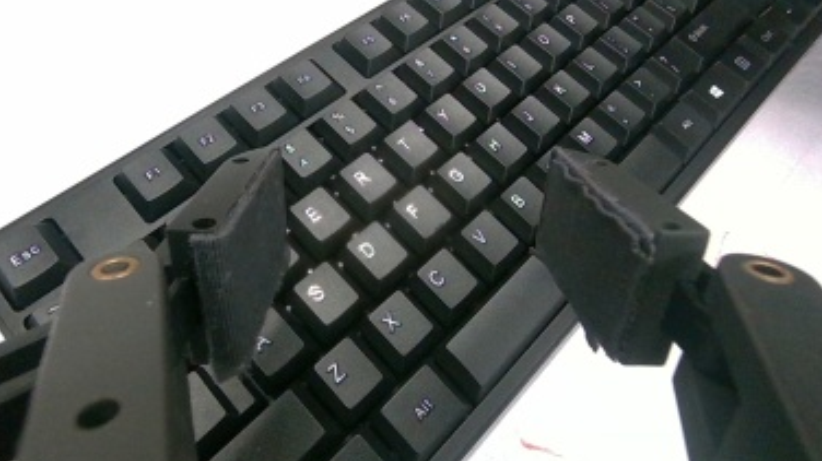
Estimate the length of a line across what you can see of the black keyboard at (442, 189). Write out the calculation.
True size ≈ 13.1 cm
Edge pixels: (346, 26), (544, 359)
Apparent size = √((544 - 346)² + (359 - 26)²) = 387 px
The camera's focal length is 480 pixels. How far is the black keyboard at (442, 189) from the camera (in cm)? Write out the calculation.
Distance from the camera = focal length · true size / apparent size = 480 · 13.1 / 387 = 16.2 cm
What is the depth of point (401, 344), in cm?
12.4
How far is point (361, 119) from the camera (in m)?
0.15
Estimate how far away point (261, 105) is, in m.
0.15
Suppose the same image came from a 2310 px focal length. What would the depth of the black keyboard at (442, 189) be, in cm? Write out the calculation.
Distance from the camera = focal length · true size / apparent size = 2310 · 13.1 / 387 = 78.2 cm
